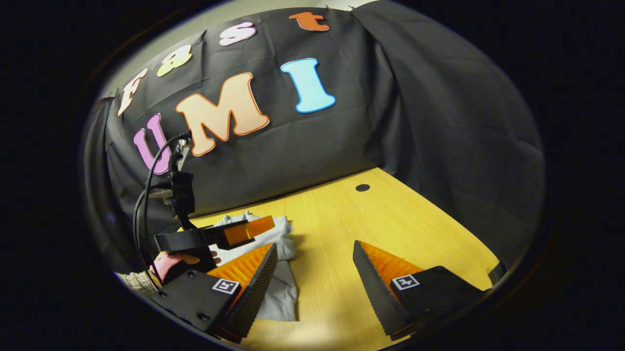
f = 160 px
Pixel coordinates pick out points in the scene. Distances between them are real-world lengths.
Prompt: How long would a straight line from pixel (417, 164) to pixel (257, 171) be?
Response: 83.0 cm

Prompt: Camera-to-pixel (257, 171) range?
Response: 62.8 cm

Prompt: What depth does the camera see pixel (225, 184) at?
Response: 62.0 cm

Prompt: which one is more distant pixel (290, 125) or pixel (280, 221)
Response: Pixel (290, 125)

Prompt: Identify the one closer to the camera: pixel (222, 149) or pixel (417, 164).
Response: Pixel (222, 149)

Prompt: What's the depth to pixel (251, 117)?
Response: 56.0 cm

